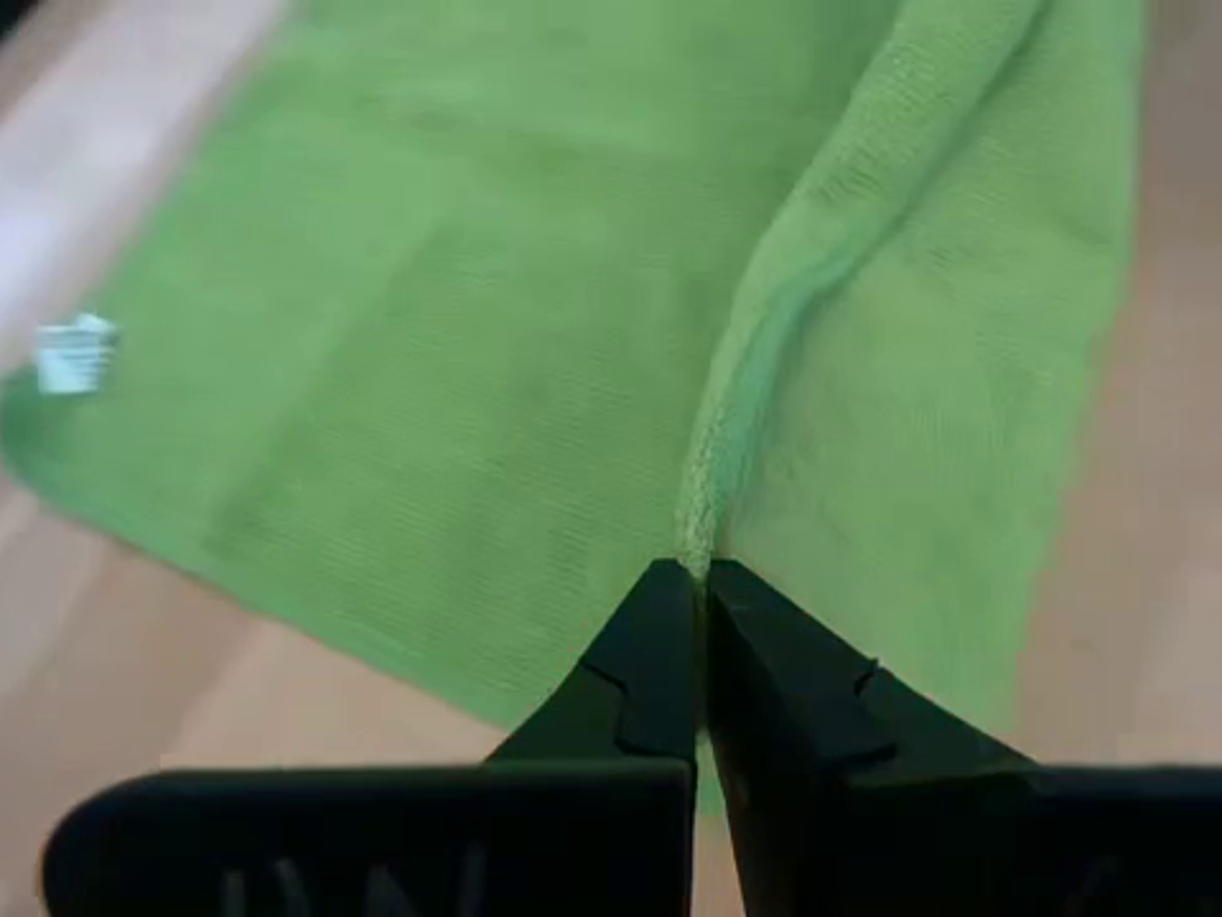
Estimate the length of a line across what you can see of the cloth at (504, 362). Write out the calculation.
Real size ≈ 27.4 cm
Edge pixels: (115, 362), (1090, 362)
Apparent size = 1090 - 115 = 975 px
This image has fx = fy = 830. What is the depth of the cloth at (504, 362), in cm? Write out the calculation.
Depth = focal length · real size / apparent size = 830 · 27.4 / 975 = 23.3 cm
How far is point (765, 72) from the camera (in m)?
0.251
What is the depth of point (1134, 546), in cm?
19.0
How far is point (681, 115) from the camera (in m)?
0.251
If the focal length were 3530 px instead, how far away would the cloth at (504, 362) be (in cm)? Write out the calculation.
Depth = focal length · real size / apparent size = 3530 · 27.4 / 975 = 99.2 cm
